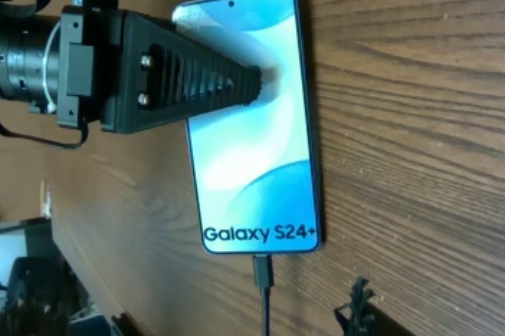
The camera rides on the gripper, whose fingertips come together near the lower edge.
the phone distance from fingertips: 196 mm.
